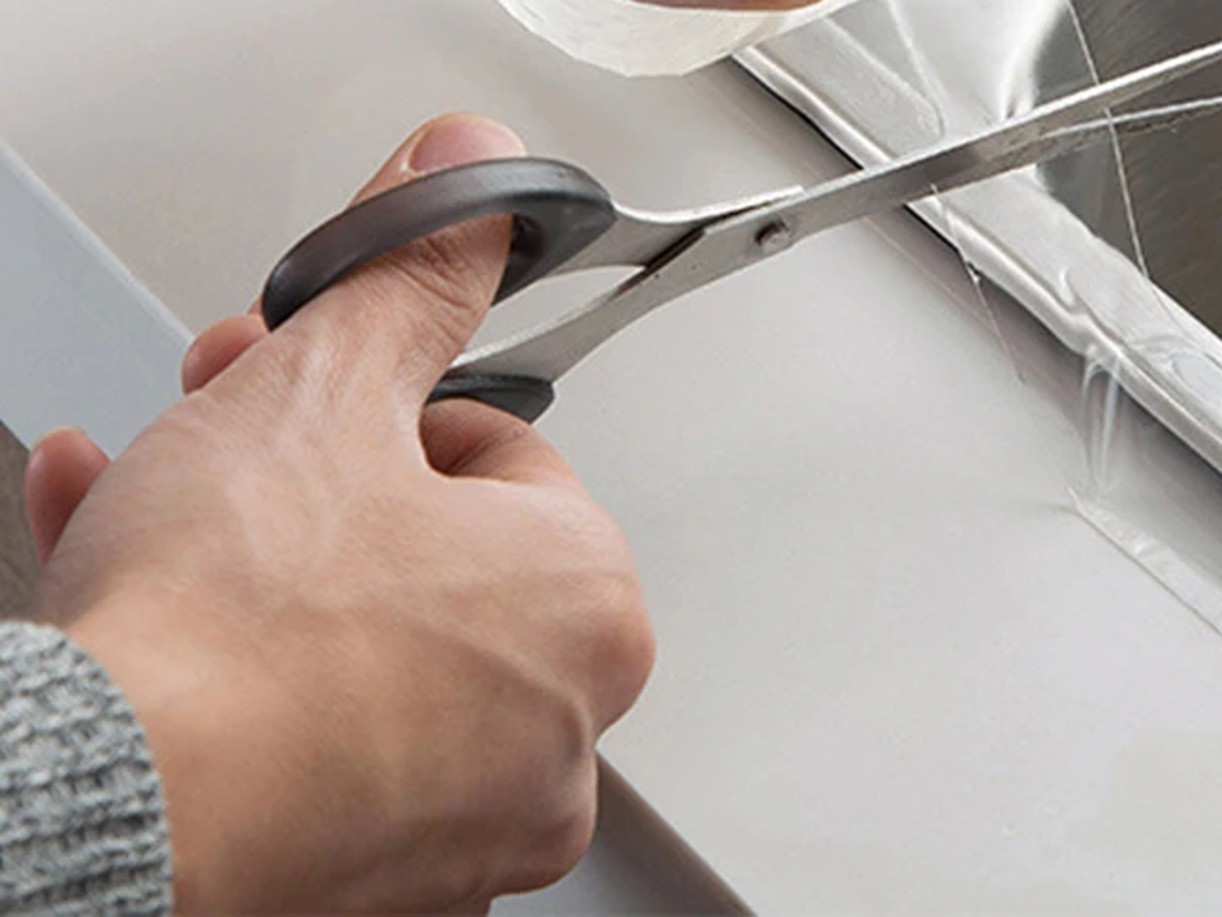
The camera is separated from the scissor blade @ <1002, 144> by 73 cm.
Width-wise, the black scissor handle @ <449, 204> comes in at 4 cm.
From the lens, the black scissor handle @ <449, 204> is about 66 cm away.
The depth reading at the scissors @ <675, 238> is 70 cm.
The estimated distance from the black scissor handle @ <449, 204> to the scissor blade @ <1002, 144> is 11 cm.
